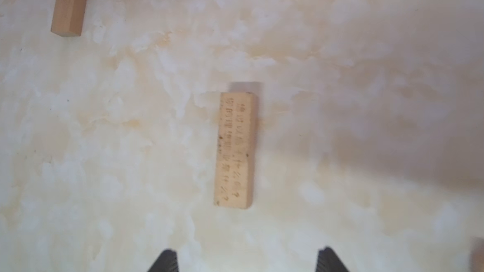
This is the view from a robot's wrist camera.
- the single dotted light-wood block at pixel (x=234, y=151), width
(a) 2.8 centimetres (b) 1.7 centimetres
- a
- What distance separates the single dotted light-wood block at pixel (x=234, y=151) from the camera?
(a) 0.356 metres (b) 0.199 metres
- b
